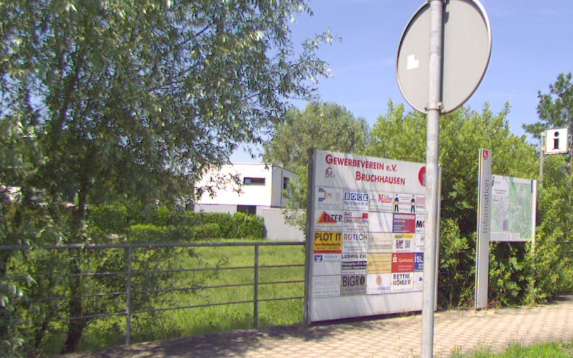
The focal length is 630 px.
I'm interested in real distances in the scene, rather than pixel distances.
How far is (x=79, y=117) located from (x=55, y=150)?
1.01 metres

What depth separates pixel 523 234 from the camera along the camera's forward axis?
10.1m

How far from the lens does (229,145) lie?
8446mm

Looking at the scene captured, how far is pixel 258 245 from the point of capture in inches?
300

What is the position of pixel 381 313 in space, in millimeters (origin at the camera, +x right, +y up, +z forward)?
(1321, -1796, 8546)

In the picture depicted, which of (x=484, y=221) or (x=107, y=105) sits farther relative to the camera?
(x=484, y=221)

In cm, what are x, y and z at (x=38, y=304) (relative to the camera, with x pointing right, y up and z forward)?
(-228, -112, 588)

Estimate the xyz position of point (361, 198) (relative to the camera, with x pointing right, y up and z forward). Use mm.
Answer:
(977, -250, 8123)

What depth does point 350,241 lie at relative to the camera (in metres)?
7.99

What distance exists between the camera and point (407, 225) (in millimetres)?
8647

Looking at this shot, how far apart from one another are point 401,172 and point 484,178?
1647 millimetres

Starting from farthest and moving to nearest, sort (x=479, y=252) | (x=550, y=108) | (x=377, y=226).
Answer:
(x=550, y=108), (x=479, y=252), (x=377, y=226)

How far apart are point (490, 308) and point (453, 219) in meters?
1.45

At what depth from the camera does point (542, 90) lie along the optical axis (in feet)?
165

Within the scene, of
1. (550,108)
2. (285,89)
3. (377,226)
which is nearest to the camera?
(285,89)

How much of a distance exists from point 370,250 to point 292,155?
69.6 meters

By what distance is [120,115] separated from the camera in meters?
6.13

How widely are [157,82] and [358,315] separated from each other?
12.7 ft

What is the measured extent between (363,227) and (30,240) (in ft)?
13.2

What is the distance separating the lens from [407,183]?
28.5ft

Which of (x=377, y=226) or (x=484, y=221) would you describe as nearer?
(x=377, y=226)

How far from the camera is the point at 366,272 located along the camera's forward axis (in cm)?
814

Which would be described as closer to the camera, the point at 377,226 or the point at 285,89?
the point at 285,89
